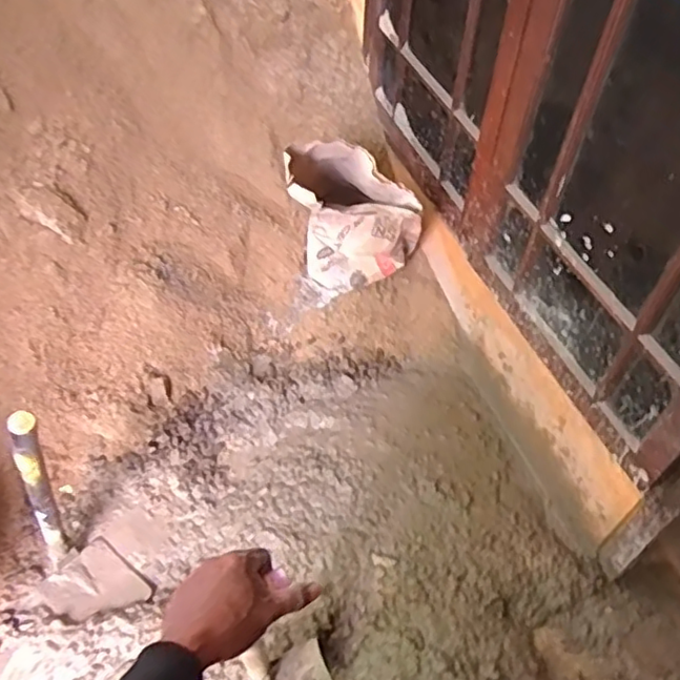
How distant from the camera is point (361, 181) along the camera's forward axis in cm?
171.5

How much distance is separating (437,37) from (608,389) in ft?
4.003

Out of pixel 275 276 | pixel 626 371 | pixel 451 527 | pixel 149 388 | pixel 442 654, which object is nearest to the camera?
pixel 626 371

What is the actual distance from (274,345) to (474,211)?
2.221 ft

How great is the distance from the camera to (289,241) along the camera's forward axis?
1.909 metres

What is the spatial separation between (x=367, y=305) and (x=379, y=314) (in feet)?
0.158

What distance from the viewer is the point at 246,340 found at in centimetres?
184.0

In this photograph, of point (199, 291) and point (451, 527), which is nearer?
point (451, 527)

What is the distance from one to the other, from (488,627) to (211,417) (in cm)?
84.4

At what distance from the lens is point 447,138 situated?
163.2 centimetres

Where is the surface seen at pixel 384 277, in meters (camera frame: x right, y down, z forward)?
(0.125, -0.173, 1.828)

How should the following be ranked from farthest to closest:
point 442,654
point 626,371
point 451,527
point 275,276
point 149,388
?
1. point 275,276
2. point 149,388
3. point 451,527
4. point 442,654
5. point 626,371

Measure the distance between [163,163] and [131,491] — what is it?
83.7 cm

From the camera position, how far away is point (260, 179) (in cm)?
192.2

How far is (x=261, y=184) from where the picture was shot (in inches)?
75.30

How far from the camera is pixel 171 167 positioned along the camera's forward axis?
174.3 cm

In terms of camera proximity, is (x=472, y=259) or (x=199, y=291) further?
(x=199, y=291)

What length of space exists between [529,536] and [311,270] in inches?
35.65

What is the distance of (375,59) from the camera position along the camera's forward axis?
74.25 inches

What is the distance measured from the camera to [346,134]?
1933 millimetres

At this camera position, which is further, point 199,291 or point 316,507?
point 199,291

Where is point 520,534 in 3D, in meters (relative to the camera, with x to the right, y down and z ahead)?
(0.432, 0.464, 1.541)

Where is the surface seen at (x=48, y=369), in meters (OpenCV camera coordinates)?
(-0.701, 0.071, 1.620)
